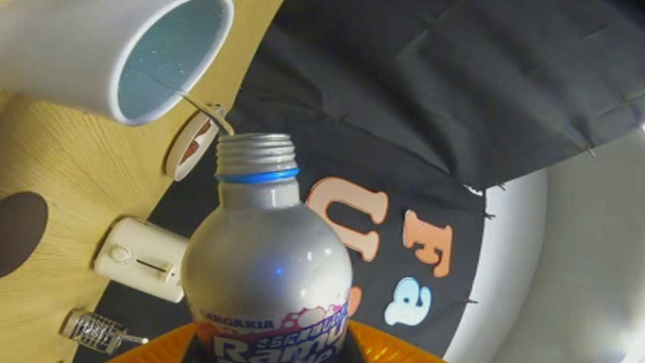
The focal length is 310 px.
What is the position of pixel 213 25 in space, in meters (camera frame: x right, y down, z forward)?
(-0.042, -0.079, 0.112)

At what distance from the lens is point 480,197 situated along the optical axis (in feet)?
4.495

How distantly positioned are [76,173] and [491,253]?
175.8cm

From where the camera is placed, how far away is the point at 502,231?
5.056 feet

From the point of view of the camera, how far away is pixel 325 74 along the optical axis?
912 millimetres

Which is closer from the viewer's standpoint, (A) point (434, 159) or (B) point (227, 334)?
(B) point (227, 334)

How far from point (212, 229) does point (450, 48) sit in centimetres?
87.7

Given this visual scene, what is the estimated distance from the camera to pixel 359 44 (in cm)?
79.6

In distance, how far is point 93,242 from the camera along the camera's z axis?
36.6 centimetres

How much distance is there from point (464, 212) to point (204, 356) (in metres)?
1.396

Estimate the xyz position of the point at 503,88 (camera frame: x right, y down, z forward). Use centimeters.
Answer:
(56.9, -33.7, 79.4)

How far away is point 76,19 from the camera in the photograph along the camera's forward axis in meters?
0.059

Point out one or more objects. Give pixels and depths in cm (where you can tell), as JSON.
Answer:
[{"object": "white cup", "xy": [97, 45], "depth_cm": 6.3}, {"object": "round disc", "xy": [194, 141]}, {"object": "silver bottle", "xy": [266, 277], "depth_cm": 8.7}, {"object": "round dark brown coaster", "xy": [8, 234], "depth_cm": 14.2}]

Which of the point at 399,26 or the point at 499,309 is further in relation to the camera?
the point at 499,309

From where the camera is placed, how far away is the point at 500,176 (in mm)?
1137

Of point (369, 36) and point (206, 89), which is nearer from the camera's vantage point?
point (206, 89)

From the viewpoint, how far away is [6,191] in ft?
0.424

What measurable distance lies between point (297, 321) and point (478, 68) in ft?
3.053
